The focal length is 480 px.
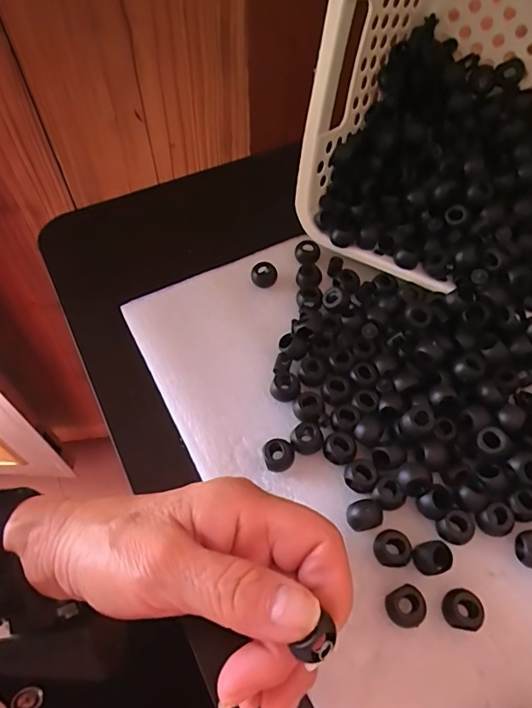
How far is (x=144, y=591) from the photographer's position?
171 millimetres

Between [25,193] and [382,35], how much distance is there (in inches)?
22.08

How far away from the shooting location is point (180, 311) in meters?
0.326

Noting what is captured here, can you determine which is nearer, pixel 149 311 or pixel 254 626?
pixel 254 626

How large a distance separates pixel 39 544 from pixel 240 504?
0.090 meters

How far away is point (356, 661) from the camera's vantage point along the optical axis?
21.5 centimetres

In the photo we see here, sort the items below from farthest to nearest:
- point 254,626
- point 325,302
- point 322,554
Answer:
1. point 325,302
2. point 322,554
3. point 254,626

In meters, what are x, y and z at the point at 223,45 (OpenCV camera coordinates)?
(-0.039, -0.278, 0.433)

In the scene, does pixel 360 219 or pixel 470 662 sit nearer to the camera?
pixel 470 662

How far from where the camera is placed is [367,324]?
293mm

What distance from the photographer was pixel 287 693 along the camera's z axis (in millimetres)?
185

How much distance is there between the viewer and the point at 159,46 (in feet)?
1.401

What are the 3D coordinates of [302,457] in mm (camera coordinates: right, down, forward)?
(20, 57, 262)

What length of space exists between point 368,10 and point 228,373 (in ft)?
0.744

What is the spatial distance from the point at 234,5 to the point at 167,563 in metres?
0.434

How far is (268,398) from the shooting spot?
0.938ft

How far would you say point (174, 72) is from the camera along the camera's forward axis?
453 mm

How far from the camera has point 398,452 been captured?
25.3 cm

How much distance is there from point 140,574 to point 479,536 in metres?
0.167

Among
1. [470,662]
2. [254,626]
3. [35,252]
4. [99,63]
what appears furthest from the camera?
[35,252]

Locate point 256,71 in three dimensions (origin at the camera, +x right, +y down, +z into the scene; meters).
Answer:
(-0.009, -0.268, 0.457)

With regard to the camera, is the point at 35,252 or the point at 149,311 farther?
the point at 35,252

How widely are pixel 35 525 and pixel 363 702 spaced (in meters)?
0.160
